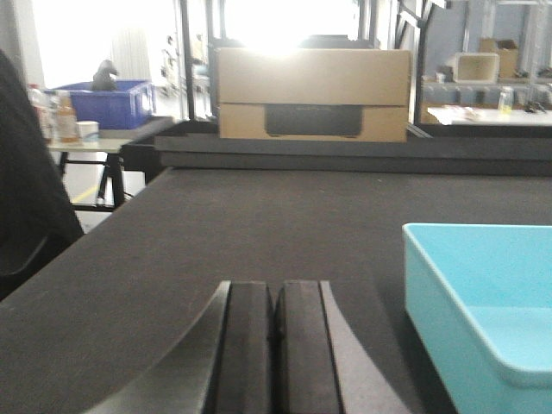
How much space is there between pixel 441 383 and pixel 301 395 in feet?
1.180

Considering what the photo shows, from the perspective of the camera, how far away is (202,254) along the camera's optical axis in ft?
2.015

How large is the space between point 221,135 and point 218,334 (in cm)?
96.9

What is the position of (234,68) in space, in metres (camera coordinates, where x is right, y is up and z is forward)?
(-0.072, 0.278, 0.992)

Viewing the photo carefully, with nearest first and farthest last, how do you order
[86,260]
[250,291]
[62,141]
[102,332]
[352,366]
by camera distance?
[352,366] → [250,291] → [102,332] → [86,260] → [62,141]

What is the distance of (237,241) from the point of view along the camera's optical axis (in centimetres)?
65.2

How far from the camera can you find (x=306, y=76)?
0.991 m

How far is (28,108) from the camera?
98.6 cm

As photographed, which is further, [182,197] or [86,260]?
[182,197]

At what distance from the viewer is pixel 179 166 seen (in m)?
1.042

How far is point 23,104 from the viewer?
3.177ft

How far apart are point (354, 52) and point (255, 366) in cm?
98.6

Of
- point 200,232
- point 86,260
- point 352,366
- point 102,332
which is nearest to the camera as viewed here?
point 352,366

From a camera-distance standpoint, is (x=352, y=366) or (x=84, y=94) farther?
(x=84, y=94)

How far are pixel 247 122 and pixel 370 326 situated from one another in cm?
66.3

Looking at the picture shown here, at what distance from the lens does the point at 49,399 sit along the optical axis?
0.360 meters

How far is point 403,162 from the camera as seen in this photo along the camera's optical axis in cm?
101.4

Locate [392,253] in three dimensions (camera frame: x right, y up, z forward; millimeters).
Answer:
(184, -94, 617)

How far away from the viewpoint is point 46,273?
22.42 inches

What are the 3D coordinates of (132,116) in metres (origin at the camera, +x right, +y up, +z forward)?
(-0.484, 0.260, 1.558)

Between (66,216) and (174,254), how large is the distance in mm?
510

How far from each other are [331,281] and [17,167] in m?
0.778

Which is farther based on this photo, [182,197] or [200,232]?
[182,197]
